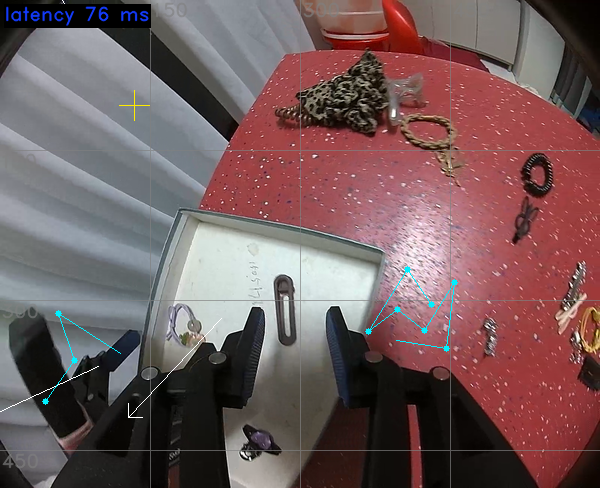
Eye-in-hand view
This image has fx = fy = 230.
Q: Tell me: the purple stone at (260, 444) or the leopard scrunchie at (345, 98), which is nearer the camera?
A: purple stone
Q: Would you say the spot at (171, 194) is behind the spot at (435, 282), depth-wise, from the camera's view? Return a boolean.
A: True
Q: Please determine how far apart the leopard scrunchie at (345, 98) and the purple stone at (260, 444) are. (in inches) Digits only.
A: 13.0
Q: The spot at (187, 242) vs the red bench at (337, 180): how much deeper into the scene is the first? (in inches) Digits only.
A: 1.6
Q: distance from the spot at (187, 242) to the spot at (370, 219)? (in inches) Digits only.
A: 7.7
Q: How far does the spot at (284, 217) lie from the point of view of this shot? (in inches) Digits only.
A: 8.4
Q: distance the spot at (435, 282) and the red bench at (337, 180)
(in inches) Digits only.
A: 4.9
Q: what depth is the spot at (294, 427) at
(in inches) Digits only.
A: 6.4
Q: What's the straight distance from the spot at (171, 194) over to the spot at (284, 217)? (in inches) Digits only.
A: 11.4
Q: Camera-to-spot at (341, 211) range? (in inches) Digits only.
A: 7.7
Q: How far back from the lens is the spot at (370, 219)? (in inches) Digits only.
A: 7.2
